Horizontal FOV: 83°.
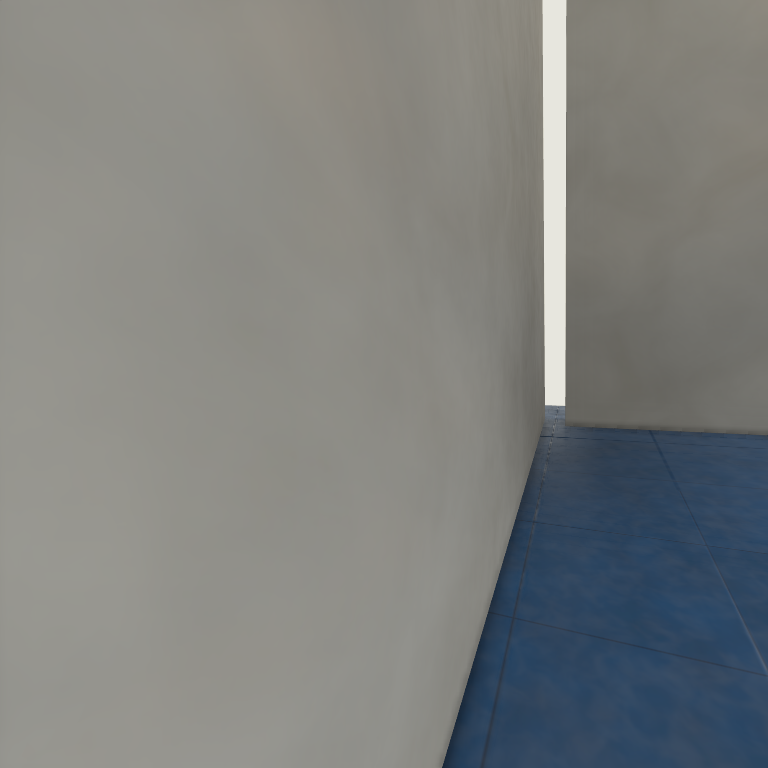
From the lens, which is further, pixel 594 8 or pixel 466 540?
pixel 594 8

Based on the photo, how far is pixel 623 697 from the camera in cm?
67.2

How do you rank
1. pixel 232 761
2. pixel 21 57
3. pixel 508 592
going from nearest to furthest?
1. pixel 21 57
2. pixel 232 761
3. pixel 508 592

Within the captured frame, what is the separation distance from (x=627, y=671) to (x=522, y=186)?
4.063 ft

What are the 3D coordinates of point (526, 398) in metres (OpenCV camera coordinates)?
(0.484, 0.049, 1.456)

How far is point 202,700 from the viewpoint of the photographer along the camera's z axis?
21.3 centimetres

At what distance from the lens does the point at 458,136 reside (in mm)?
638

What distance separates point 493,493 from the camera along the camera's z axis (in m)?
0.919

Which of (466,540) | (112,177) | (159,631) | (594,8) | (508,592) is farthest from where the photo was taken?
(594,8)

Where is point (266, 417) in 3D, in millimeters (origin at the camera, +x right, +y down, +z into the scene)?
(-70, 20, 254)

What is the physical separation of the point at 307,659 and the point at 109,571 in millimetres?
178

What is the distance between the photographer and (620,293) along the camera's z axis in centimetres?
186.5

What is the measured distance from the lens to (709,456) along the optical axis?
1580 mm

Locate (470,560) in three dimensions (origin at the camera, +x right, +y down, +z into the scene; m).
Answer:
(0.147, 0.301, 0.731)

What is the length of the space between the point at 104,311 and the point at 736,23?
2.341 m

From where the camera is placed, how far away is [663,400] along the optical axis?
1.875 meters

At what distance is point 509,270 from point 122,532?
42.19 inches

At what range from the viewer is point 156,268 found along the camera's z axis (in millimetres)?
188

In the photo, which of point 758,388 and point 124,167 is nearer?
point 124,167

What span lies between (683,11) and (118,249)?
2317 mm

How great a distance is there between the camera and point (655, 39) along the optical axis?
1.655m

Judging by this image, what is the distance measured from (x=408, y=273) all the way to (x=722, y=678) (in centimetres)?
82.3

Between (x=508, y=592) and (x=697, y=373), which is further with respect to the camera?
(x=697, y=373)
